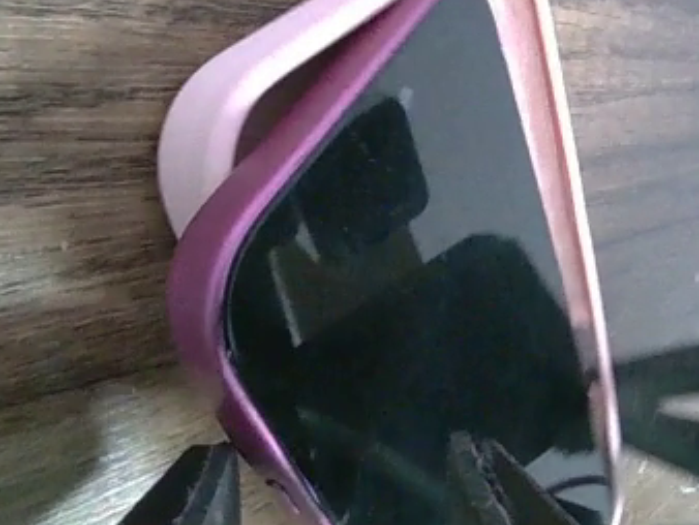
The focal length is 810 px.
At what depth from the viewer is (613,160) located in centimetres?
19.2

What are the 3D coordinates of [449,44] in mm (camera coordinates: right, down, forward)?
(15, -33, 119)

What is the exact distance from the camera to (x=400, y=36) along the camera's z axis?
11.0 centimetres

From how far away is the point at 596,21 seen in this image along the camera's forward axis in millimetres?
173

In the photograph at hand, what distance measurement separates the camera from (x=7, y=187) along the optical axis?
0.085 m

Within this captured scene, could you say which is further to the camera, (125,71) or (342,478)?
(342,478)

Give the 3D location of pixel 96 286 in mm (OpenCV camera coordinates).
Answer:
(-30, 3, 95)

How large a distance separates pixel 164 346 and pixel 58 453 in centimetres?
1.8

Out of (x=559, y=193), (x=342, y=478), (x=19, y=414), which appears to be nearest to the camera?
(x=19, y=414)

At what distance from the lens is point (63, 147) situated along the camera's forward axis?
0.290 ft

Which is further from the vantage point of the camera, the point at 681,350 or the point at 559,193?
the point at 681,350

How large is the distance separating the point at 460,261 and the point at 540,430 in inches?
1.93

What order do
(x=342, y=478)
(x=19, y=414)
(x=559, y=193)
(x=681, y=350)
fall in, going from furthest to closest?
(x=681, y=350), (x=559, y=193), (x=342, y=478), (x=19, y=414)

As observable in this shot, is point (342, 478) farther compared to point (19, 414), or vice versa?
point (342, 478)

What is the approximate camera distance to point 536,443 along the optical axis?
0.160m

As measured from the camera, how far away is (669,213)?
225 millimetres

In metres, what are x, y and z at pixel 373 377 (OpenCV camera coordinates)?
(0.003, 0.016, 0.117)

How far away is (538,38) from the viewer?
0.145 metres

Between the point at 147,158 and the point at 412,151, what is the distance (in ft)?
0.127

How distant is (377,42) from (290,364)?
4.5 centimetres

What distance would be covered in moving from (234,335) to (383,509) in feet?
0.144

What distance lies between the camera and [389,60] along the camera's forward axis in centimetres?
10.9

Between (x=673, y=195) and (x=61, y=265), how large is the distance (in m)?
0.182
